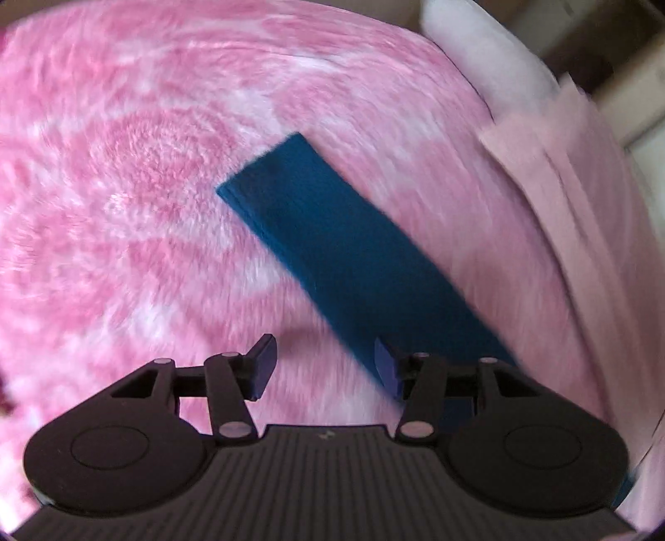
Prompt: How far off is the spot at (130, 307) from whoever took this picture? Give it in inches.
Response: 5.7 inches

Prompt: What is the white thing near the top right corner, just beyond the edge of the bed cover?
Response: It looks like a white pillow or cushion.

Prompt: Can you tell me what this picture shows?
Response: A black two-fingered gripper is held over a fluffy pink and white bedspread with a folded dark blue cloth lying on it, and pillows are off to the right.

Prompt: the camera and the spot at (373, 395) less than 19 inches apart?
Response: yep

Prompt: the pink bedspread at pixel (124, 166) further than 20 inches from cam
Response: nope

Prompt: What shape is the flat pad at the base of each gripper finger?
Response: Each one is a rounded, roughly oval disc.

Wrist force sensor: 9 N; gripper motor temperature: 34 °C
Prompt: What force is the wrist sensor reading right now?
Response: The wrist force sensor reads 9 N.

